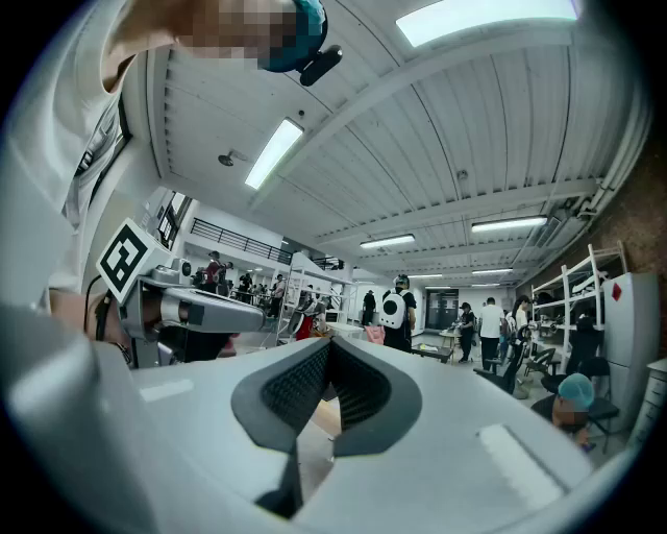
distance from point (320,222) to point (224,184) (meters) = 2.17
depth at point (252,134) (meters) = 1.50
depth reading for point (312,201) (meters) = 2.85
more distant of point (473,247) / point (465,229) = point (473,247)
